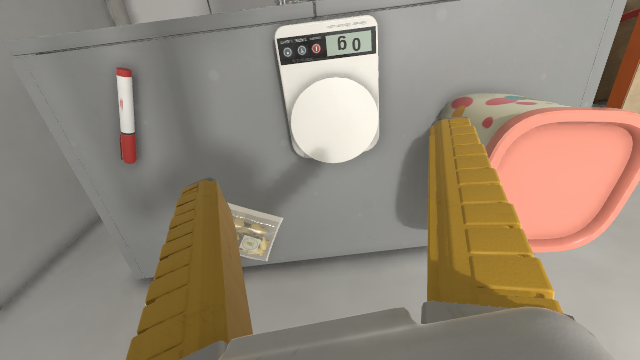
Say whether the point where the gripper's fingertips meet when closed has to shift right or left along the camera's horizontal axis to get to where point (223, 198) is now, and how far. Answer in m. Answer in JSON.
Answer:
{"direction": "left", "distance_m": 0.058}

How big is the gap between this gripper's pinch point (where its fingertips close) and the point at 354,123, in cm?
24.4

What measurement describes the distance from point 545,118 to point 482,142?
0.190ft

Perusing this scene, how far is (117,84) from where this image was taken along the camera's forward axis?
37.8cm

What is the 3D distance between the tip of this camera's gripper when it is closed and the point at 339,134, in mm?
243

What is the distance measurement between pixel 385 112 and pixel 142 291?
0.55 m

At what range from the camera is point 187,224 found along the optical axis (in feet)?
0.39

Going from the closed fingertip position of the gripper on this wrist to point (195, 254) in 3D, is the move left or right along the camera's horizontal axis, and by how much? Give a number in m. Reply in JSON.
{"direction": "left", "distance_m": 0.045}

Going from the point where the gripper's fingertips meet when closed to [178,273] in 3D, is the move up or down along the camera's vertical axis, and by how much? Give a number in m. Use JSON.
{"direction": "down", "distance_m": 0.035}

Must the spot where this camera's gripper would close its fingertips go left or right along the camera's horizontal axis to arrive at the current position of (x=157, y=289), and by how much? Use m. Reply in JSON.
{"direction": "left", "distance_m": 0.052}

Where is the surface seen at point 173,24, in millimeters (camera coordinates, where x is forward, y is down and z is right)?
(362, -196, -185)

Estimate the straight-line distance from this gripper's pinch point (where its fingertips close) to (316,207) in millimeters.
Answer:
334

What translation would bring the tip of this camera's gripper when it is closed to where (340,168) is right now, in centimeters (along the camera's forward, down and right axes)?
(29.7, -1.3, 3.1)

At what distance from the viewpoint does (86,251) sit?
0.67 m

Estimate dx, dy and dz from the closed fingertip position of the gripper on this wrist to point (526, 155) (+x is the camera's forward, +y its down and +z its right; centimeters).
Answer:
(12.5, -2.0, 20.8)

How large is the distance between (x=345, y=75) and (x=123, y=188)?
39.3 cm

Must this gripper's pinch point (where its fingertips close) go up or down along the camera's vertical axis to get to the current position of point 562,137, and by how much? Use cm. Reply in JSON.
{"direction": "up", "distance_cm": 3.7}

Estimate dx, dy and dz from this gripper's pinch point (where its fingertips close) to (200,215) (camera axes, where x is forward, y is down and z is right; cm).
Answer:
(-4.4, 2.1, -5.4)

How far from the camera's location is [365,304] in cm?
46.4

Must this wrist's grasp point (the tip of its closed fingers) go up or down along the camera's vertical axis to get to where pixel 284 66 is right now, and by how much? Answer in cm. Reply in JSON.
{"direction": "up", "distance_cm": 14.0}
